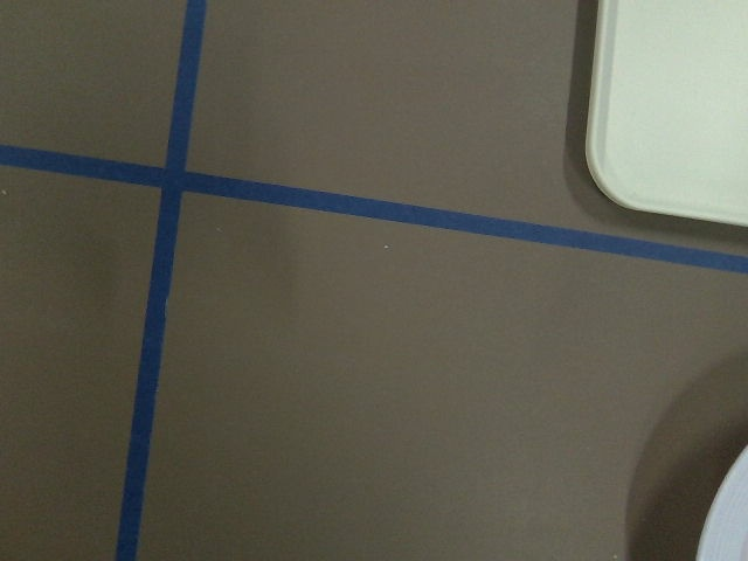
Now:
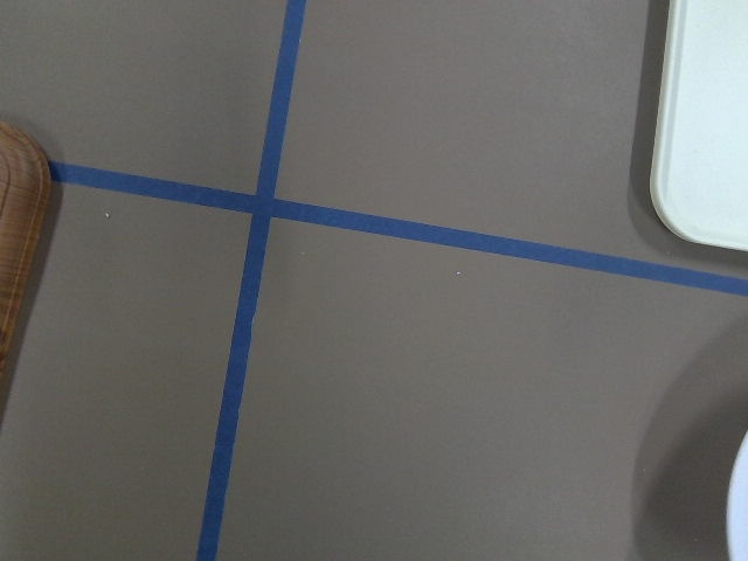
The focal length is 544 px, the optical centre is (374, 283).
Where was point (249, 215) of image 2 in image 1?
[158, 189]
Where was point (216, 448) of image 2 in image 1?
[131, 437]
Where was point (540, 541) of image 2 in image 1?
[477, 522]
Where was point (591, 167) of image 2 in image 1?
[524, 132]
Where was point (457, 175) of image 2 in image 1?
[382, 143]
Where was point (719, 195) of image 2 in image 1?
[658, 159]
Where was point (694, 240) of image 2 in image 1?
[632, 206]
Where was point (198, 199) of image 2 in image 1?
[101, 173]
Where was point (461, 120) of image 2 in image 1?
[384, 84]
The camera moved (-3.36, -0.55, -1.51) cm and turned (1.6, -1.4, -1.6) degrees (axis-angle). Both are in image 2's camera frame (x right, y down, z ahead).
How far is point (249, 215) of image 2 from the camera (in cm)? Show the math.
In image 1: (158, 189)
Lens distortion: small
Corrected for the turn = (158, 189) rotated by (-1.6, 1.4, 1.6) degrees = (177, 200)
Disparity in x = 177 - 249 = -72 px
Pixels from centre = 177 - 374 = -197 px
Depth = (focal length × move right - pixels from centre × move ahead) / disparity = (544 × (-3.36) - (-197) × (-1.51)) / (-72) = (-1827.84 - 297.47) / (-72) = -2125.31 / (-72) = 29.5 cm
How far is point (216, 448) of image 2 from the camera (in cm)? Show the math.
In image 1: (131, 437)
Lens distortion: small
Corrected for the turn = (131, 437) rotated by (-1.6, 1.4, 1.6) degrees = (140, 445)
Disparity in x = 140 - 216 = -76 px
Pixels from centre = 140 - 374 = -234 px
Depth = (focal length × move right - pixels from centre × move ahead) / disparity = (544 × (-3.36) - (-234) × (-1.51)) / (-76) = (-1827.84 - 353.34) / (-76) = -2181.18 / (-76) = 28.7 cm
